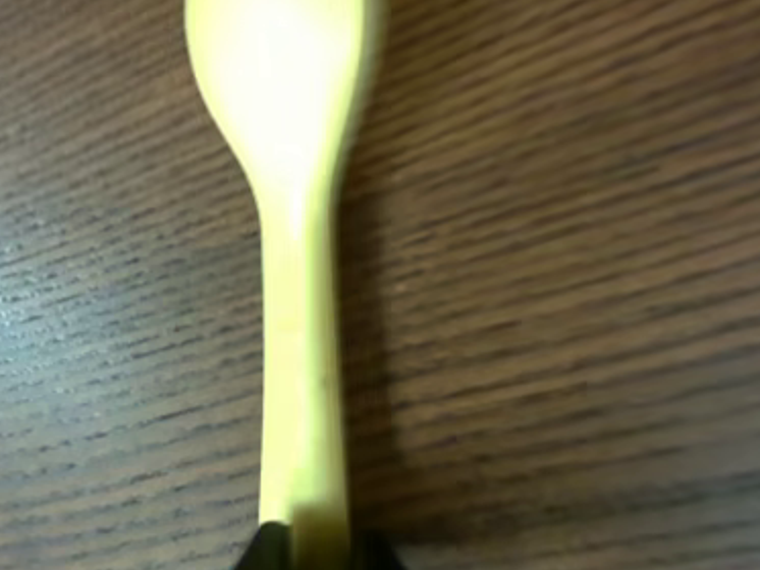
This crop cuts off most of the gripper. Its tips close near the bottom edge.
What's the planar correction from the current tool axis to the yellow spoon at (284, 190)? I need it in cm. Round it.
left: 1, up: 5

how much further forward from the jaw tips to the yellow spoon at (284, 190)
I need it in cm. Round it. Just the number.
2

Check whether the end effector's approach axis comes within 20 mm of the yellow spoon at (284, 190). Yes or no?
no

